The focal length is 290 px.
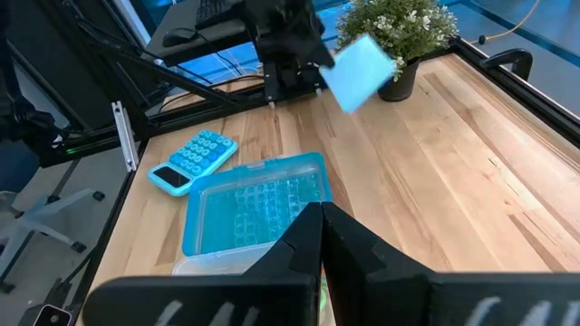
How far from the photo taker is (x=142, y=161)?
24.37 inches

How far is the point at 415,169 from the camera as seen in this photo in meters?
0.435

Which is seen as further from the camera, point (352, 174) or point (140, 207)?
point (140, 207)

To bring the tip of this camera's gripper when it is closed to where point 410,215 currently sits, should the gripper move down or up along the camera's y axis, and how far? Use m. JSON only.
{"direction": "down", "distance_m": 0.050}

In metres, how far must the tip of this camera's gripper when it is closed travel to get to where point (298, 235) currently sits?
0.035

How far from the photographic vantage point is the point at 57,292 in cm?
38.5

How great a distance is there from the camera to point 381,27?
1.390ft

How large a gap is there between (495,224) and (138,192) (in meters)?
0.572

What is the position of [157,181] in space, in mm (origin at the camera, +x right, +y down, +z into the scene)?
(-246, 33, 518)

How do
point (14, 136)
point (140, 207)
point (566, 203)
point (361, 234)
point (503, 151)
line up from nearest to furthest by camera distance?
point (361, 234), point (566, 203), point (503, 151), point (140, 207), point (14, 136)

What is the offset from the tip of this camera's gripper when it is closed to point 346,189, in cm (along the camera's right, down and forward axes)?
(6.5, 2.1, 33.0)

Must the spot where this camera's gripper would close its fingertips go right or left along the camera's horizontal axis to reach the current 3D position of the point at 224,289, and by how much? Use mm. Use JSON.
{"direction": "left", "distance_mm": 19}

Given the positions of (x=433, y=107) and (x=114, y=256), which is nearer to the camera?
(x=114, y=256)

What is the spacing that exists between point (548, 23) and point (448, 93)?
245.3 centimetres

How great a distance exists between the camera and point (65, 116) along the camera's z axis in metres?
2.538

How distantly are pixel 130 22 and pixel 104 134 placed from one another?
2711 mm

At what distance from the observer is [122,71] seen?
59.0cm

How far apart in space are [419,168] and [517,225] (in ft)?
0.451

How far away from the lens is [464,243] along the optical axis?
0.342 meters

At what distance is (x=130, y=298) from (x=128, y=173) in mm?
651

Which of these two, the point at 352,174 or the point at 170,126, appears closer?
the point at 352,174

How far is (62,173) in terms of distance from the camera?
7.187ft

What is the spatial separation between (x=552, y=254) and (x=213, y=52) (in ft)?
3.085

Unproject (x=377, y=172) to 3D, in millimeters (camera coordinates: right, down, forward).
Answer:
(125, 14, 450)

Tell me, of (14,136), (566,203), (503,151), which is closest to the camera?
(566,203)

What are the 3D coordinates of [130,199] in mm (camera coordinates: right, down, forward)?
(-307, 67, 538)

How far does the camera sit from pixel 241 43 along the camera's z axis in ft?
3.068
